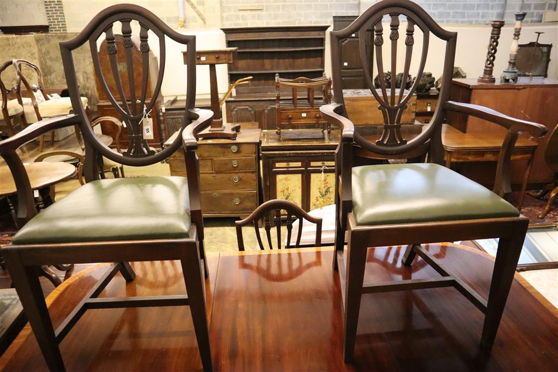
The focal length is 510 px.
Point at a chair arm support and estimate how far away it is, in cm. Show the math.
Pixel: (497, 117)
Edge pixels: (444, 103), (545, 132)
Apparent size = √((545 − 444)² + (132 − 103)²) = 105 px
True size ≈ 31.9 cm
Distance from the camera = focal length × true size / apparent size = 510 × 31.9 / 105 = 154.9 cm
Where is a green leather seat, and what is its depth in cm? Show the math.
Pixel: (114, 212)
Edge pixels: (15, 235), (189, 200)
Apparent size = √((189 − 15)² + (235 − 200)²) = 177 px
True size ≈ 50.7 cm
Distance from the camera = focal length × true size / apparent size = 510 × 50.7 / 177 = 146.1 cm
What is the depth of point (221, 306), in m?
1.716
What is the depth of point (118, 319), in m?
1.689
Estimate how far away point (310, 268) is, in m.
1.890
